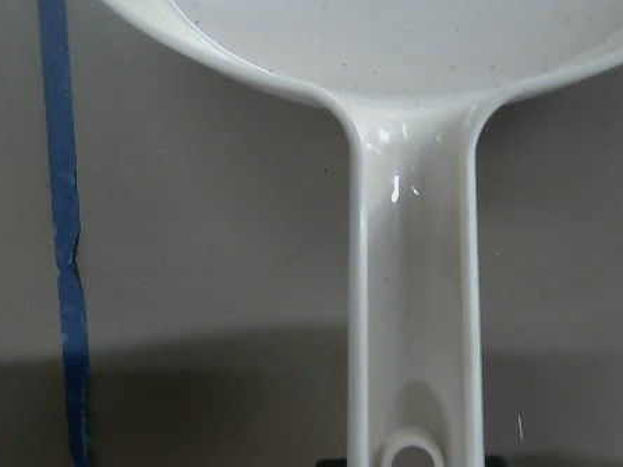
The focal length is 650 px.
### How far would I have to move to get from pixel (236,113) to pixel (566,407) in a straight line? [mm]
172 mm

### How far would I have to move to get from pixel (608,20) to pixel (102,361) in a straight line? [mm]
215 mm

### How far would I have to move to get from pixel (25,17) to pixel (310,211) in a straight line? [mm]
127 mm

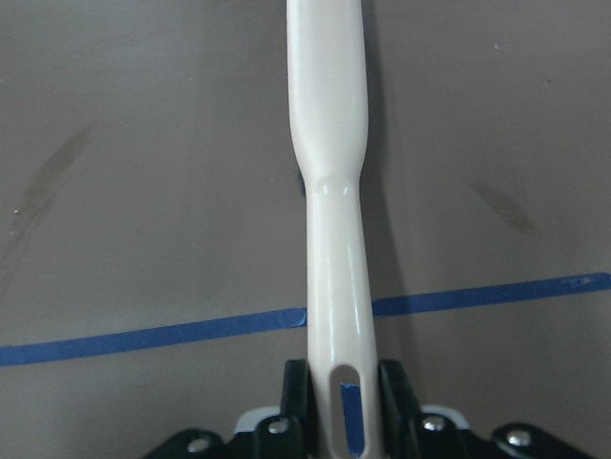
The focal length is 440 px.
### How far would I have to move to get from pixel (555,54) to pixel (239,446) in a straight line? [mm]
302 mm

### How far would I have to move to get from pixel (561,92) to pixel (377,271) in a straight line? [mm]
167 mm

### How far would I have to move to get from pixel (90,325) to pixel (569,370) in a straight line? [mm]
260 mm

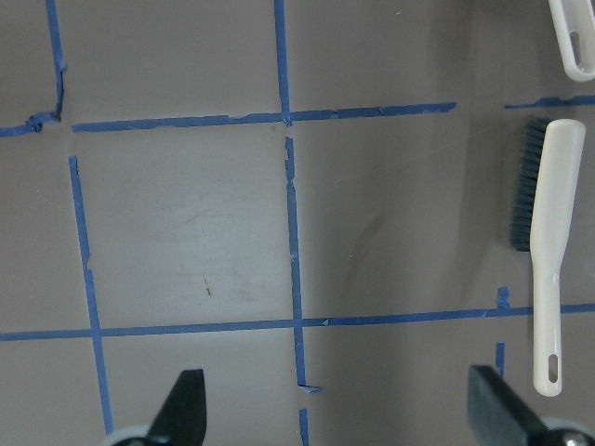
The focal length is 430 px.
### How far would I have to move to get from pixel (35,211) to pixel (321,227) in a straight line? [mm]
324 mm

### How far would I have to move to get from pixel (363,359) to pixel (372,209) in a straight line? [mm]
182 mm

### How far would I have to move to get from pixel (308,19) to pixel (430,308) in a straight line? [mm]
350 mm

